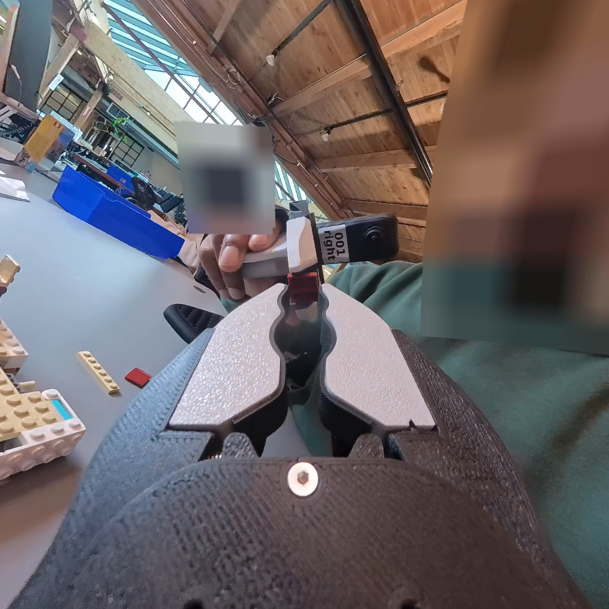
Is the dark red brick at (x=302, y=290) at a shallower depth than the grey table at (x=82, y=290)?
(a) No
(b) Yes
b
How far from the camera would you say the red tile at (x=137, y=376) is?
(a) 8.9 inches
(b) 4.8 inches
a
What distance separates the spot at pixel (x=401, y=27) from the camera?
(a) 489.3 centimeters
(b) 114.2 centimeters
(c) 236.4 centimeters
c
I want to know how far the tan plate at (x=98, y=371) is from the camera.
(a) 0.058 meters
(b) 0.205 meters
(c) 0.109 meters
b
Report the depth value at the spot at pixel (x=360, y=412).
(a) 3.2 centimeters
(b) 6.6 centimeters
b
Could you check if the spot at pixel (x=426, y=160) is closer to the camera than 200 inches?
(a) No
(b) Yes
b
